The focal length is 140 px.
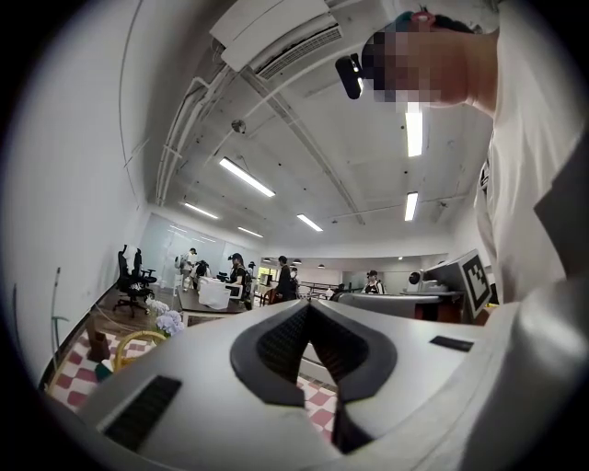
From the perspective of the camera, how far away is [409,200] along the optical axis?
2.250 metres

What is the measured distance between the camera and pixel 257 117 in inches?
71.72

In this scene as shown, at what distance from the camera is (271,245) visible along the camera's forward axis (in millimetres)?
6215

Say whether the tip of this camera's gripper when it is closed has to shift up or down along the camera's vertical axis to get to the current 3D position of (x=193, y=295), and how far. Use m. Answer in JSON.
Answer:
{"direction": "down", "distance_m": 0.811}

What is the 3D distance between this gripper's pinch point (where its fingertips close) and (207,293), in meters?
1.878

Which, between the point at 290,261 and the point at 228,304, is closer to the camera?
the point at 228,304

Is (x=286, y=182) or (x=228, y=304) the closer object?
(x=228, y=304)

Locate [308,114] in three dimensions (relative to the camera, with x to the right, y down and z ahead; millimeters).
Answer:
(70, -1702, 1662)

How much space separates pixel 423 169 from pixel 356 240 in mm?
2953

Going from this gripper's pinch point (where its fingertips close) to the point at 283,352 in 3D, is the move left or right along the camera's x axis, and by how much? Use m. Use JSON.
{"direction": "left", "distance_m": 0.020}

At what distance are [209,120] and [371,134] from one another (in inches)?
107.98

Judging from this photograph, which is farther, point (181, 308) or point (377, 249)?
point (377, 249)

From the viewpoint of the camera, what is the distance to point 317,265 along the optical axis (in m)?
5.493

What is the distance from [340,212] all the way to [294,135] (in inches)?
118.13

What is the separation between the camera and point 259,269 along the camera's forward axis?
18.463ft

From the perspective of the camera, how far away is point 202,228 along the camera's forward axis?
14.728ft

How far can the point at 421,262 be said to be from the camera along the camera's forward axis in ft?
13.207

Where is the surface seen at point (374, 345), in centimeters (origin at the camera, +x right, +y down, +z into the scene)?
(3.2, 5.2, 5.0)

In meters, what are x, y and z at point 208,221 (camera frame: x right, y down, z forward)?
(-3.603, -0.412, 4.663)

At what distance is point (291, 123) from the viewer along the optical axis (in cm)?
166.9

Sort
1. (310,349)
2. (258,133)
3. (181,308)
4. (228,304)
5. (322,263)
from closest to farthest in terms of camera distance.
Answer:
(310,349) → (181,308) → (228,304) → (258,133) → (322,263)

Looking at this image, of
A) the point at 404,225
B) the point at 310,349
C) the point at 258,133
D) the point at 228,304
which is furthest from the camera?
the point at 404,225

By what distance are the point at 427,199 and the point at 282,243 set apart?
529.0 cm

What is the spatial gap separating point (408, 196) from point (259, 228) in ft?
17.976

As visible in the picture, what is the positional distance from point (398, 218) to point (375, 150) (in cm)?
290.6

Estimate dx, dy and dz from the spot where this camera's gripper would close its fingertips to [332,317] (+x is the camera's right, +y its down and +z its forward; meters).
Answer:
(0.010, 0.001, -0.031)

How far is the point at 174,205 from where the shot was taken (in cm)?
375.7
